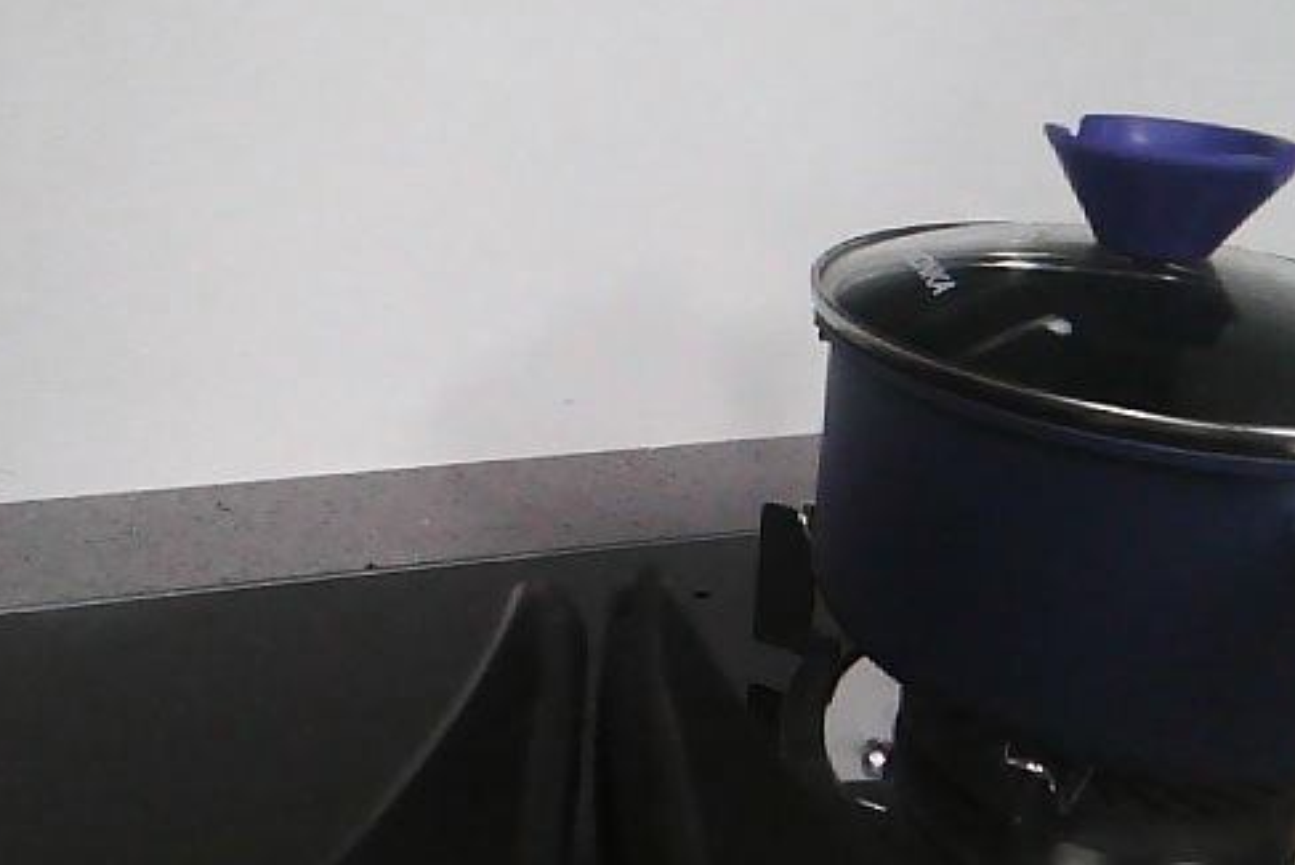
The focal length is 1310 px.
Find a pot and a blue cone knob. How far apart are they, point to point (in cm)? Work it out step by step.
Pot: pixel (1131, 501), depth ≈ 27.2 cm
Blue cone knob: pixel (1166, 184), depth ≈ 30.4 cm
Offset in the image plane ≈ 7.1 cm
Depth offset = 30.4 − 27.2 = 3.2 cm
Straight-line distance = √(offset in the image plane² + depth offset²) = √(7.1² + 3.2²) = 7.8 cm
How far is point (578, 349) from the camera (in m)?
0.587
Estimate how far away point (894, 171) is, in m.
0.606
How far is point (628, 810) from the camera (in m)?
0.089
